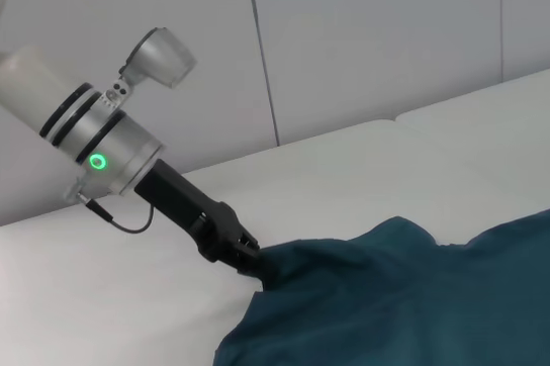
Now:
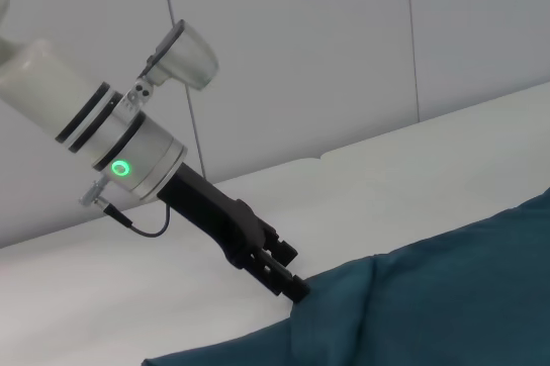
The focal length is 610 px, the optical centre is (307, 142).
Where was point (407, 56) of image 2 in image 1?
[494, 11]
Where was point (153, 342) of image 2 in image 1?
[225, 313]
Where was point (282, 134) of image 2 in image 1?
[356, 94]
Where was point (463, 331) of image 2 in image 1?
[542, 331]
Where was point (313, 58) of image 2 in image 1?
[392, 15]
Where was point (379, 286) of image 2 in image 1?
[453, 272]
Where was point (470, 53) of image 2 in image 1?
out of view
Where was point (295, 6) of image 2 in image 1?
out of view
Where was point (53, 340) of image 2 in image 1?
[131, 302]
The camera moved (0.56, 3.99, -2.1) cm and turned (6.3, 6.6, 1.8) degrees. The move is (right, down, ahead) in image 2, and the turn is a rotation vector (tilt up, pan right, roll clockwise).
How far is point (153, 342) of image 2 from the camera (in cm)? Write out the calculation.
Match in image 1: (225, 313)
Lens distortion: small
Corrected for the turn = (225, 313) rotated by (-6.3, -6.6, -1.8) degrees = (154, 397)
Shift in y = 397 - 342 = 55 px
Pixels from centre = 397 - 142 = 255 px
Depth = (focal length * move down - pixels from centre * move ahead) / shift = (610 * 3.99 - 255 * (-2.1)) / 55 = (2433.9 - (-535.5)) / 55 = 2969.4 / 55 = 54.0 cm
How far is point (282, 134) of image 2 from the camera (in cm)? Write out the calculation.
Match in image 1: (356, 94)
Lens distortion: small
Corrected for the turn = (356, 94) rotated by (-6.3, -6.6, -1.8) degrees = (285, 161)
Shift in y = 161 - 134 = 27 px
Pixels from centre = 161 - 142 = 19 px
Depth = (focal length * move down - pixels from centre * move ahead) / shift = (610 * 3.99 - 19 * (-2.1)) / 27 = (2433.9 - (-39.9)) / 27 = 2473.8 / 27 = 91.6 cm
